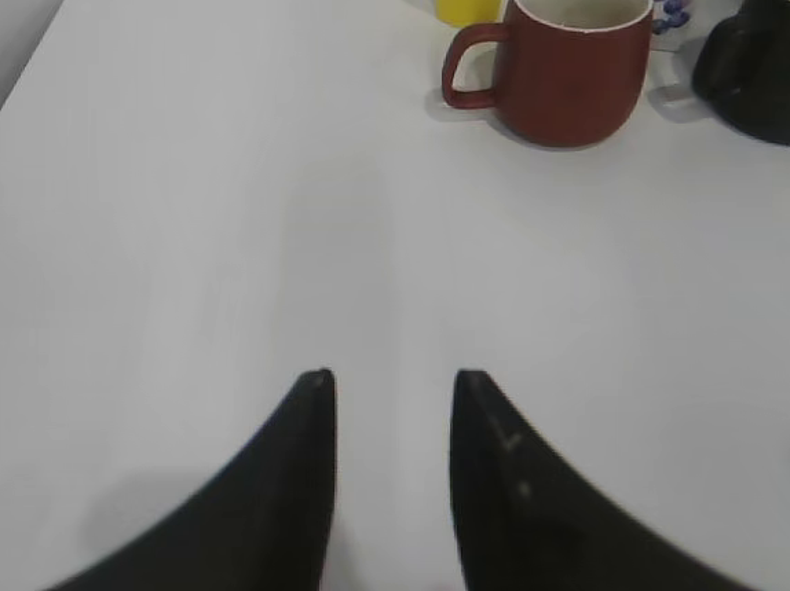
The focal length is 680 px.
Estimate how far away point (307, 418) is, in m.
0.097
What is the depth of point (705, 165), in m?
0.402
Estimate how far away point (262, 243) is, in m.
0.377
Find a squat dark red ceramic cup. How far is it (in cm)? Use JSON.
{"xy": [573, 37], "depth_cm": 36.3}
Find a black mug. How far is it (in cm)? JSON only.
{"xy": [756, 65], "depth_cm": 39.0}
